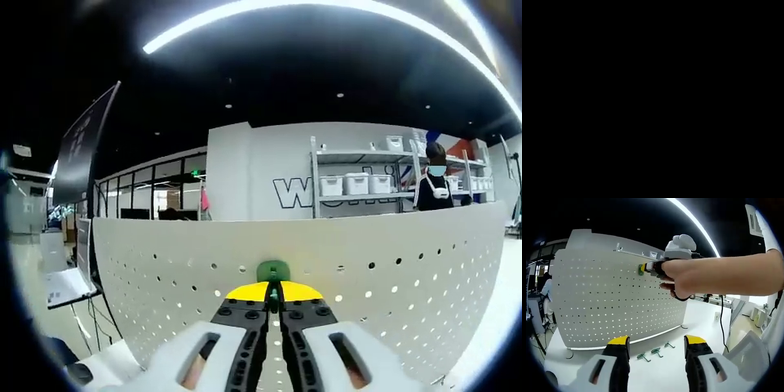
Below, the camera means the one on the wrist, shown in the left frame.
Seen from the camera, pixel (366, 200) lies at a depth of 2346 millimetres.
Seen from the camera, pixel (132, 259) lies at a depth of 149 millimetres.
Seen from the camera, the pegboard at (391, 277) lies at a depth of 101 millimetres.
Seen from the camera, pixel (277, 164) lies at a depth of 2678 millimetres.
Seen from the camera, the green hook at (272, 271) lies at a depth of 115 millimetres.
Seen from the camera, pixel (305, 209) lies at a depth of 2568 millimetres.
